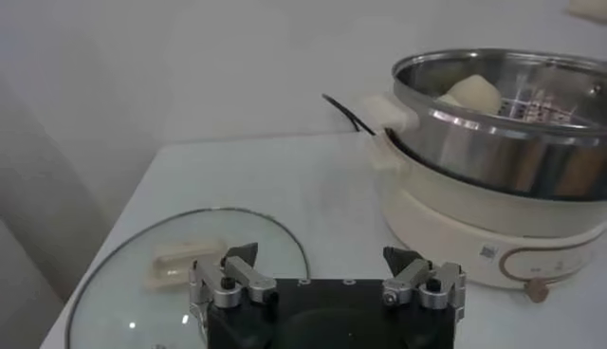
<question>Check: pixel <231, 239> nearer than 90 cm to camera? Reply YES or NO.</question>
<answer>YES</answer>
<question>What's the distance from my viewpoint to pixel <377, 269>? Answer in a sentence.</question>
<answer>The camera sees pixel <377, 269> at a depth of 42.0 cm.</answer>
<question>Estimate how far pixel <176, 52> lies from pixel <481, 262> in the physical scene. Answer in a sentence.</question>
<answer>Going straight from pixel <481, 262> to pixel <176, 52> covers 61.8 cm.</answer>
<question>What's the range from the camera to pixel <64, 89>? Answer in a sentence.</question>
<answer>The distance between the lens and pixel <64, 89> is 60.7 cm.</answer>
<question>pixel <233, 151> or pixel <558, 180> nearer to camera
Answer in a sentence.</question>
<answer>Of the two, pixel <233, 151> and pixel <558, 180>, the one nearest the camera is pixel <558, 180>.</answer>
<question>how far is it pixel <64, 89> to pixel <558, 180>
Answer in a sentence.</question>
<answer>distance from pixel <64, 89> to pixel <558, 180> is roughly 80.0 cm</answer>
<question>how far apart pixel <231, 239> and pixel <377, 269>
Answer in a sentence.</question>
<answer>The distance of pixel <231, 239> from pixel <377, 269> is about 21.0 cm.</answer>
